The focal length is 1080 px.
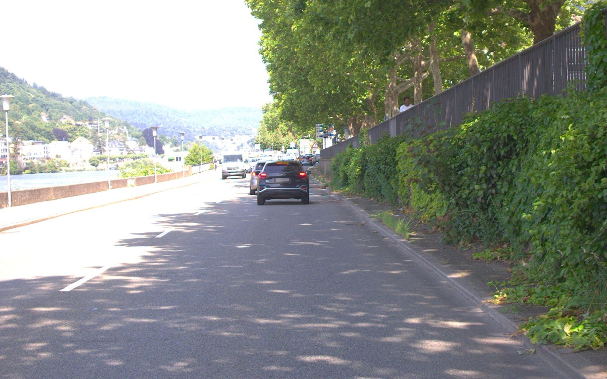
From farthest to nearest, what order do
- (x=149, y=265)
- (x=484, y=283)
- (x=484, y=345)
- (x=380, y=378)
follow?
(x=149, y=265)
(x=484, y=283)
(x=484, y=345)
(x=380, y=378)

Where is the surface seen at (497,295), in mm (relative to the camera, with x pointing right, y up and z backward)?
(2020, -1125, -11172)

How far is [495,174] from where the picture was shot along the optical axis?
47.4ft

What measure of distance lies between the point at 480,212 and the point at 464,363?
7.75 meters

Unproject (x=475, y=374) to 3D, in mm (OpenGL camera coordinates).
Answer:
(1235, -1329, -7662)

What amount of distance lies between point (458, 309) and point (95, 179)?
50.3 meters

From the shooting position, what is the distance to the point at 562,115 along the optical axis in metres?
12.0

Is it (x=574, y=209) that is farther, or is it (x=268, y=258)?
(x=268, y=258)

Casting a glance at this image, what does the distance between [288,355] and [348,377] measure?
2.97 ft

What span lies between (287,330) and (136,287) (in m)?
3.78

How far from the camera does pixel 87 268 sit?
15.4 metres

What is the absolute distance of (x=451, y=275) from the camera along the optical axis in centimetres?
1336

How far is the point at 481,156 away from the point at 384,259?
2388 millimetres

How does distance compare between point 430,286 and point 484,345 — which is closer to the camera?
point 484,345

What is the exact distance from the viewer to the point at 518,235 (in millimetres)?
14108

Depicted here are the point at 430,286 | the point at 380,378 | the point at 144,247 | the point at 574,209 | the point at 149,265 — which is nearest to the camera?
the point at 380,378

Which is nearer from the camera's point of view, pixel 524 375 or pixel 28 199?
pixel 524 375

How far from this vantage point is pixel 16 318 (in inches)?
411

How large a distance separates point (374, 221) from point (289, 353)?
1855 cm

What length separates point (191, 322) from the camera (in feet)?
33.1

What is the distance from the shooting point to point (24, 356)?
8.35 m

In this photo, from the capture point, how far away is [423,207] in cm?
2578

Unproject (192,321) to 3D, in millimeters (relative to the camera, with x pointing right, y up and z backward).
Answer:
(-1025, -1270, -10160)
